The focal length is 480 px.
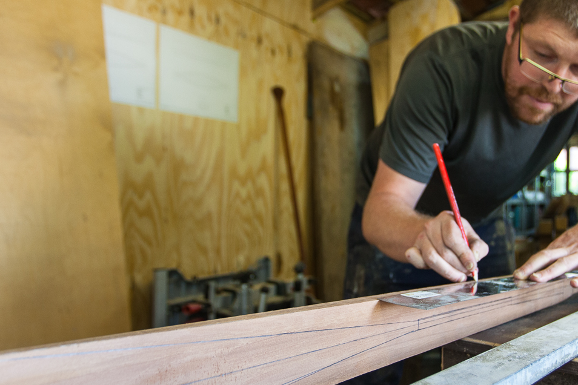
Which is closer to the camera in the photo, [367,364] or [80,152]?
[367,364]

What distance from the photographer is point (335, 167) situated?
3709 millimetres

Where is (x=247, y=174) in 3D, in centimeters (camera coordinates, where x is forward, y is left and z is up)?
(316, 26, 11)

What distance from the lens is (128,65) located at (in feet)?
8.37

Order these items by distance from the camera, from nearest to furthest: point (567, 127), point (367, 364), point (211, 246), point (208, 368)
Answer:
point (208, 368), point (367, 364), point (567, 127), point (211, 246)

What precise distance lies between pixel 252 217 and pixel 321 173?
0.68 m

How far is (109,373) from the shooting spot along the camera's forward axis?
0.46 m

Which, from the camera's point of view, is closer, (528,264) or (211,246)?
(528,264)

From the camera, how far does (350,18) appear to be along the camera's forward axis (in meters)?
4.20

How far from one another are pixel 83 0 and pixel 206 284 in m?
1.41

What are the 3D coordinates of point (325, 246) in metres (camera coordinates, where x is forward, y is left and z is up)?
(3.56, -0.28, -0.40)

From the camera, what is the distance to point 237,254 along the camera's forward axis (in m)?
3.08

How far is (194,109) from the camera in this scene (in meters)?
2.87

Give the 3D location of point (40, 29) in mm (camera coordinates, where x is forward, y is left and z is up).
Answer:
(1898, 879, 574)

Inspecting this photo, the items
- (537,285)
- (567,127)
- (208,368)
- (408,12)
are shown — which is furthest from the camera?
(408,12)

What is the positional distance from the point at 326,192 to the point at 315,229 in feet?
0.94

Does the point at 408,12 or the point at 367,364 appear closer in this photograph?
the point at 367,364

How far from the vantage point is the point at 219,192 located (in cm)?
297

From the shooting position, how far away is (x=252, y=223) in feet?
10.4

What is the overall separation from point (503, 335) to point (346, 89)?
10.9ft

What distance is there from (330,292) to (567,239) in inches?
102

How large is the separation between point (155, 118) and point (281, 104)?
3.33 feet

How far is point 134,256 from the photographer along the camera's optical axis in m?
2.54
